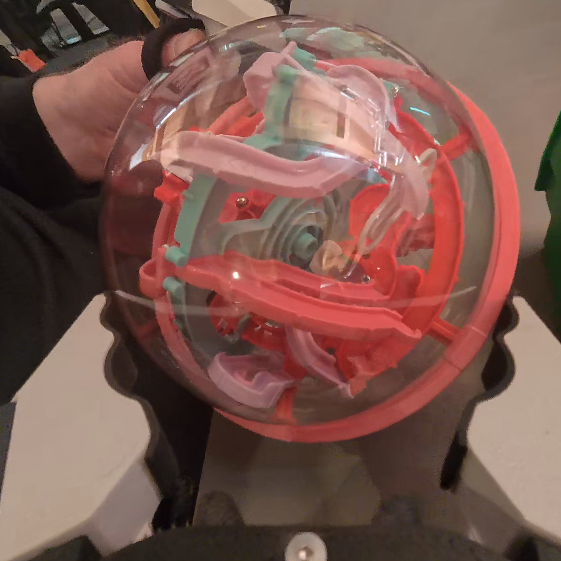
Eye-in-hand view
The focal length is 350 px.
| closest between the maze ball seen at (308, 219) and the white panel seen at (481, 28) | maze ball |
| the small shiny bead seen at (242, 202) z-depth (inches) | 4.3 |
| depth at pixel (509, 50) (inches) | 11.7 |
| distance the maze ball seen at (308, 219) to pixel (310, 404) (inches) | 2.3 |
